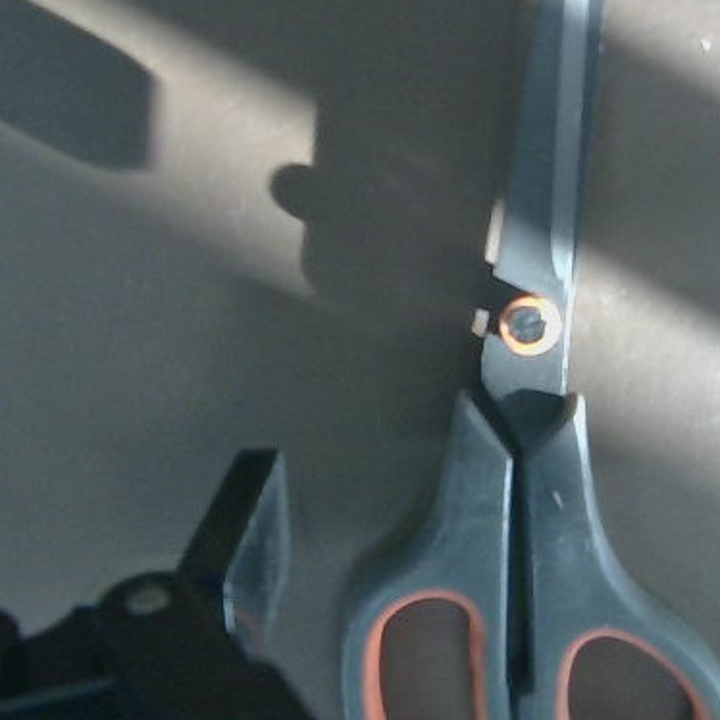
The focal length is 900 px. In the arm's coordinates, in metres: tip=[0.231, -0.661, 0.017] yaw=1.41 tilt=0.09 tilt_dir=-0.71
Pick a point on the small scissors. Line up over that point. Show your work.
Small scissors: at (536, 432)
Going straight down, the gripper lands at: (519, 472)
Gap right in the image ~ 0.003 m
Gap up in the image ~ 0.006 m
Image right, in the arm's axes = (cos(yaw), sin(yaw)) = (cos(1.41), sin(1.41)) = (0.160, 0.987)
Image up, in the arm's axes = (-sin(yaw), cos(yaw)) = (-0.987, 0.160)
Move = gap right * image right + gap up * image up = 0.003 * (0.160, 0.987) + 0.006 * (-0.987, 0.160) = (-0.005, 0.004) m
Target = tip + move = (0.231, -0.661) + (-0.005, 0.004) = (0.226, -0.657) m
Distance to move = sqrt((-0.005)**2 + 0.004**2) = 0.006 m
Lined up before moving (within 0.02 m)? 0.006 < 0.02, so yes
